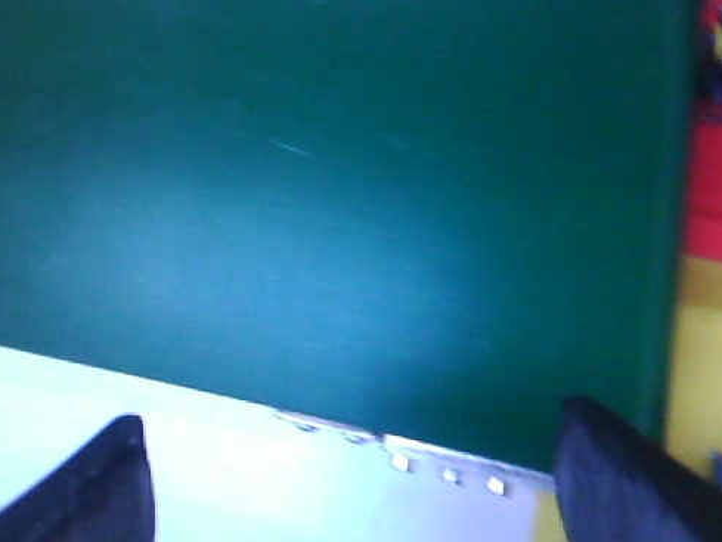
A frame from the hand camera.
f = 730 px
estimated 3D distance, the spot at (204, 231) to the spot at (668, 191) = 14cm
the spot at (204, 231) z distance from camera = 23cm
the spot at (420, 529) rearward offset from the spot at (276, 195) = 5cm
